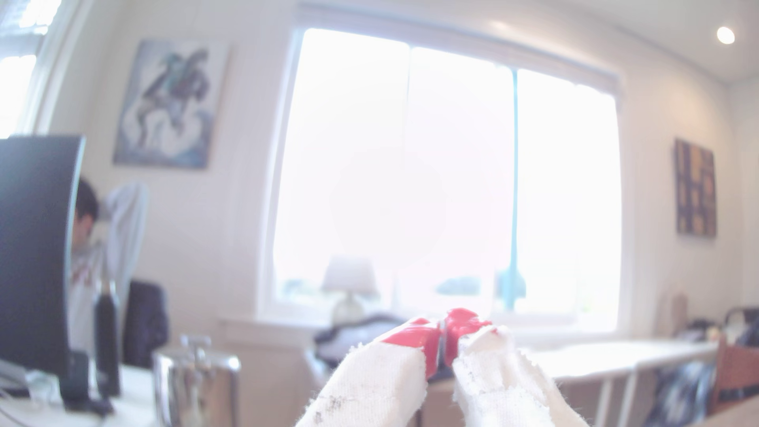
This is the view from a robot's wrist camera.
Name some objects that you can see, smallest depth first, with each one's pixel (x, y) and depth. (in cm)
- black computer monitor: [39, 176], 63.1 cm
- brown wooden chair: [737, 369], 122.1 cm
- blue framed painting: [167, 116], 173.1 cm
- brown wall art: [696, 211], 243.6 cm

